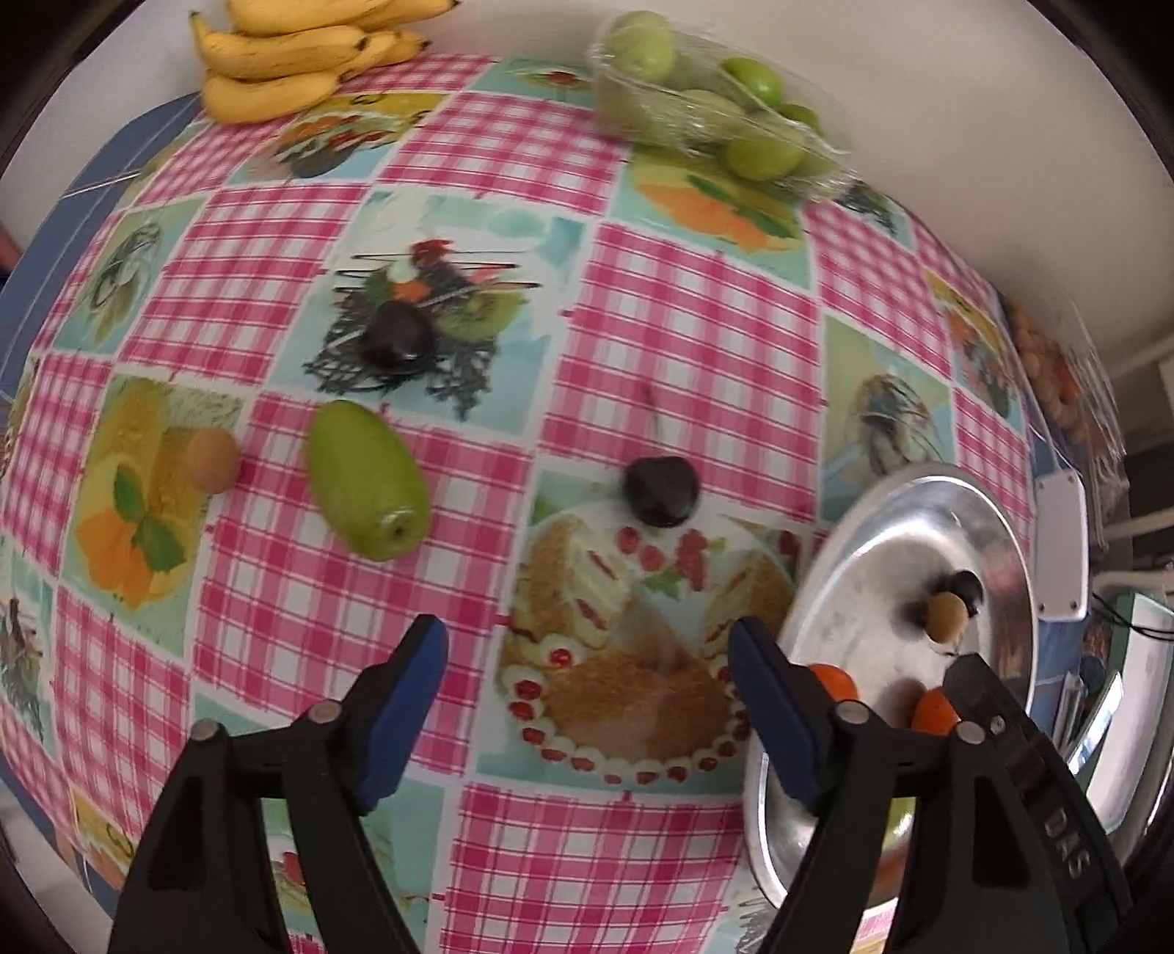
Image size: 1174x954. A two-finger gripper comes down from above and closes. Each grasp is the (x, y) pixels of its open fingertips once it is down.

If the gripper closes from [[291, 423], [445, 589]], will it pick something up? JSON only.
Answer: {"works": true}

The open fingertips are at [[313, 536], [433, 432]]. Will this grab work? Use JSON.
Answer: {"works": true}

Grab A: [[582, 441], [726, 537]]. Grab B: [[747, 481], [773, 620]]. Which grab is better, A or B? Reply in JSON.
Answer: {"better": "A", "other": "misses"}

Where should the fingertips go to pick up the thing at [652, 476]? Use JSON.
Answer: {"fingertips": [[618, 439], [687, 552]]}

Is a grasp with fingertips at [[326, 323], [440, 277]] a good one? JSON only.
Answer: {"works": false, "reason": "misses"}

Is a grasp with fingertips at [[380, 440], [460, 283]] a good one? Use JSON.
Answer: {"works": false, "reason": "blocked"}

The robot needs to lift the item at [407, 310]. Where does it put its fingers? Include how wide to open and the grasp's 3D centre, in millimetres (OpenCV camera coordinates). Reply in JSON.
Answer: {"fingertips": [[341, 378], [462, 324]], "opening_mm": 52, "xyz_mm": [-72, -60, 158]}

